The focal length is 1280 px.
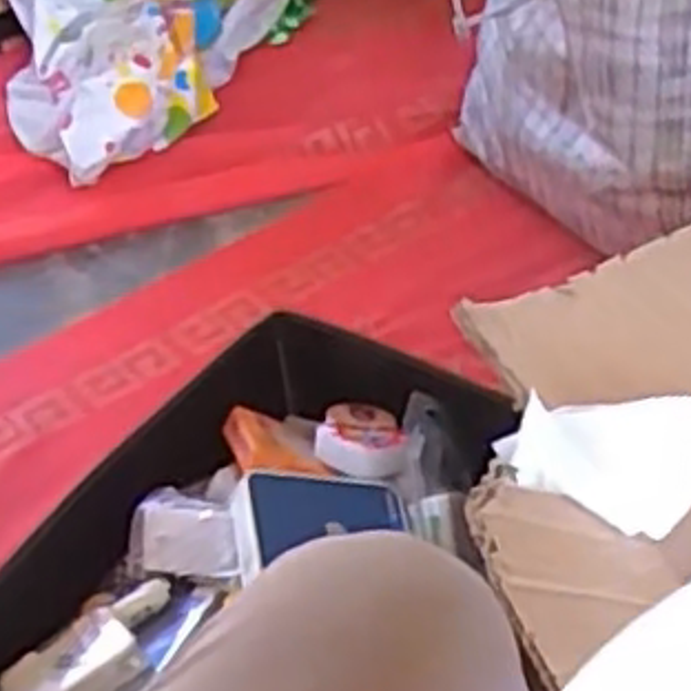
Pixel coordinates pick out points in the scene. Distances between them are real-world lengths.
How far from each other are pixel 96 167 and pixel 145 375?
0.316 m

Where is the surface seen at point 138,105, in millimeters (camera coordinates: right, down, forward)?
(-235, -272, 1440)

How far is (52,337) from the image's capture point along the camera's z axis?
1344 millimetres

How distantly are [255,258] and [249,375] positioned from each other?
40.8 centimetres

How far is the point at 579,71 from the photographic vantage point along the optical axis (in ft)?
3.730

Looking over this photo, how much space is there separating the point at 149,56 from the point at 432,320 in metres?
0.477

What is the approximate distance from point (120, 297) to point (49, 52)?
0.468 m

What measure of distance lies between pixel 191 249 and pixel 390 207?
23.3 centimetres

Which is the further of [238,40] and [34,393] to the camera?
[238,40]

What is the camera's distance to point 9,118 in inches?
64.41

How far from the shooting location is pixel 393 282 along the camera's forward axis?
132.7cm

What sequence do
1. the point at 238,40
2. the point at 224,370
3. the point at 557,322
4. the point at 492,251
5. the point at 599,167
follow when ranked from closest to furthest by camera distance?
1. the point at 557,322
2. the point at 224,370
3. the point at 599,167
4. the point at 492,251
5. the point at 238,40

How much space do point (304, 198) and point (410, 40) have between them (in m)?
0.339

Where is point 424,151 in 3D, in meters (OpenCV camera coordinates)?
(0.094, -0.233, 1.544)

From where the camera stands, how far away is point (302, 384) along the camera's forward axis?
1008 mm

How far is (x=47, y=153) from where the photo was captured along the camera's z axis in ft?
5.151

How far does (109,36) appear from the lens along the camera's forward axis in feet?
5.275

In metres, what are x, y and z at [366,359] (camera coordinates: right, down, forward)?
(0.016, 0.011, 1.003)

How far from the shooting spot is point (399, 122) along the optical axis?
157.8cm

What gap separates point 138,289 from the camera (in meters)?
1.387

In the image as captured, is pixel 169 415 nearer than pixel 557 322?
No

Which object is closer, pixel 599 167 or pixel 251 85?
pixel 599 167

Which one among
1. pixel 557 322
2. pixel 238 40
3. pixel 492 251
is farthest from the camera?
pixel 238 40
